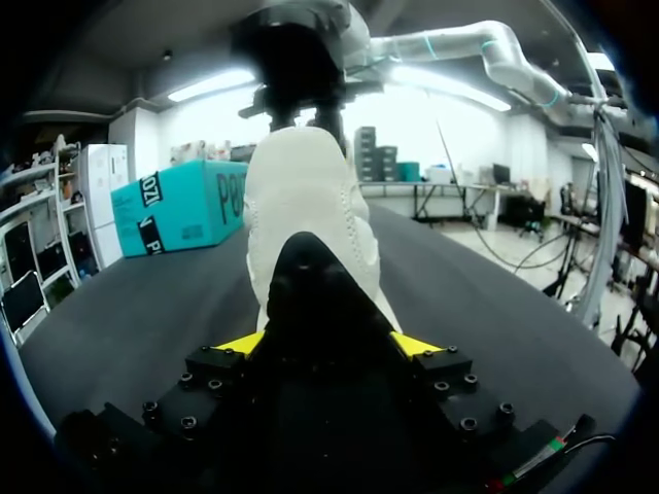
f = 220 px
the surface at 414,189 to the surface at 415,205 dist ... 0.27 m
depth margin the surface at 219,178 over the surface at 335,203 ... 0.28 m
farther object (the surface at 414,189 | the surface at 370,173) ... the surface at 414,189
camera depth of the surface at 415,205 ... 3.32 m
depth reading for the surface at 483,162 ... 3.02 m
